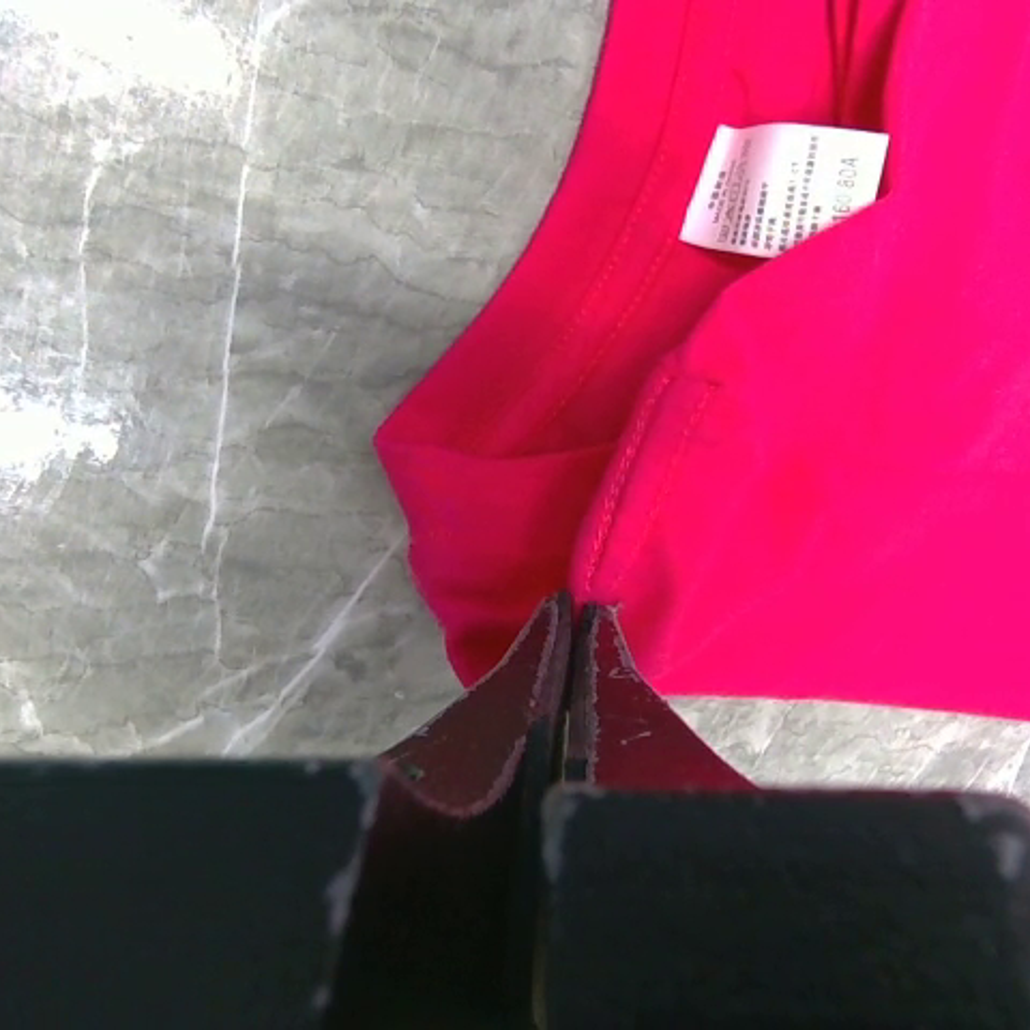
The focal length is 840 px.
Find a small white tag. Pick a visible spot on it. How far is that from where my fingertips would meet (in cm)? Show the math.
Where the fingertips would meet: pixel (581, 620), depth: about 14.9 cm
Small white tag: pixel (782, 181), depth: about 17.1 cm
Forward = object depth - fingertip depth = 17.1 - 14.9 = 2.2 cm
Right of the fingertips: about 4.0 cm
Down from the fingertips: about -8.7 cm
Straight-line distance = sqrt(forward^2 + right^2 + down^2) = sqrt(2.2^2 + 4.0^2 + (-8.7)^2) = 9.8 cm
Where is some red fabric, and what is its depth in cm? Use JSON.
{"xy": [964, 455], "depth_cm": 23.1}
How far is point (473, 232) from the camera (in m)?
0.165
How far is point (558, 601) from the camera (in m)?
0.146
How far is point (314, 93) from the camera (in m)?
0.145
